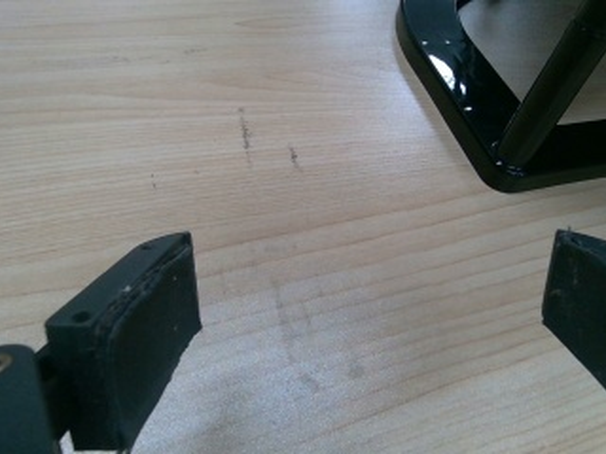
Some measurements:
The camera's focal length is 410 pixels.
Input: How long would a straight line from the spot at (x=497, y=31) to the spot at (x=84, y=50) be?
[A] 12.6 cm [B] 26.5 cm
Output: B
Input: Say the depth of the spot at (x=38, y=91).
[A] 39.7 cm [B] 22.0 cm [C] 71.6 cm [D] 12.2 cm
Output: B
Input: If I drew a straight line from the spot at (x=199, y=350) to the spot at (x=425, y=333), how long would it be?
[A] 4.0 cm [B] 2.0 cm [C] 1.0 cm [D] 8.2 cm
Output: D
Input: How much is the distance from the spot at (x=252, y=226) to the spot at (x=413, y=349)?
[A] 11.6 cm [B] 8.2 cm [C] 5.7 cm [D] 16.5 cm
Output: B
Input: Distance of the spot at (x=425, y=333) from the lens?
[A] 32.3 cm [B] 15.1 cm [C] 68.8 cm [D] 146.8 cm
Output: B
